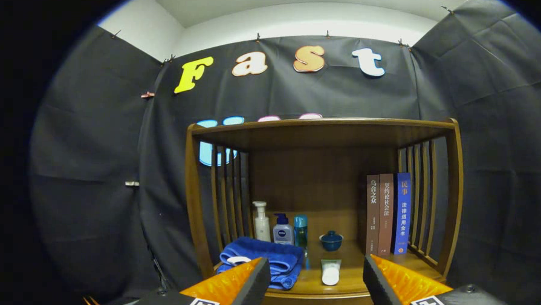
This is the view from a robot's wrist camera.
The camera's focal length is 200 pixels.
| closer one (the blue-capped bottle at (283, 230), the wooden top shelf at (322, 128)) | wooden top shelf |
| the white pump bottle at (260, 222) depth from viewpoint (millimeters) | 549 |
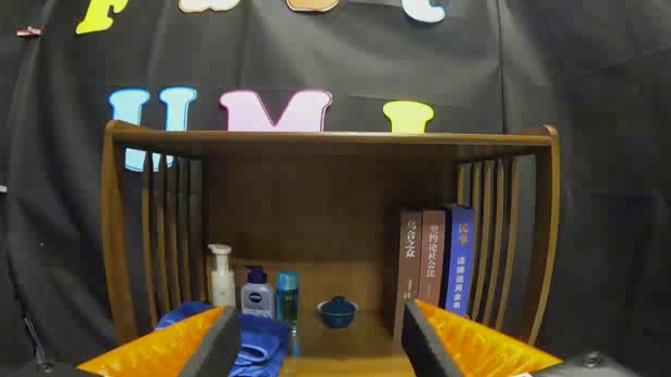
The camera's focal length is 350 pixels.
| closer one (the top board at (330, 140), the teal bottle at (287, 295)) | top board |
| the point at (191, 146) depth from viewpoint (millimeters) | 438 |
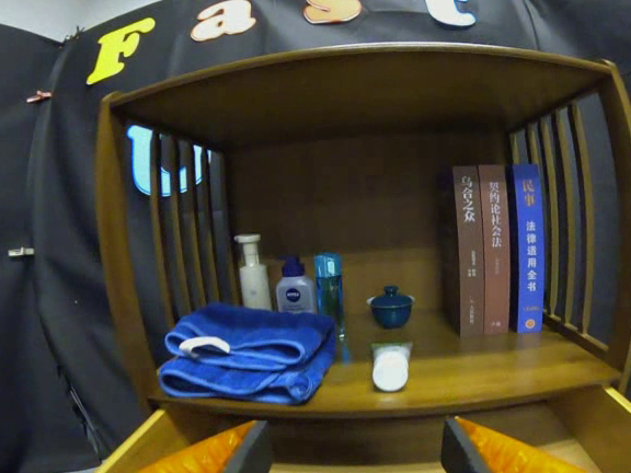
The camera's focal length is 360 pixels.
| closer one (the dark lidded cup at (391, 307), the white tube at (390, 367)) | white tube |
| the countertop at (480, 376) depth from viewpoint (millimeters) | 320 |
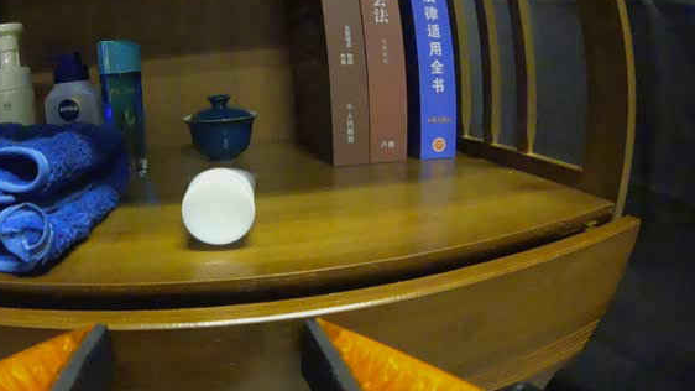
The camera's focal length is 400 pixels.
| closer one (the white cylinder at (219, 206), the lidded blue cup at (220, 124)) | white cylinder |
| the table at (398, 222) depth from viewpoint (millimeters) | 227 |
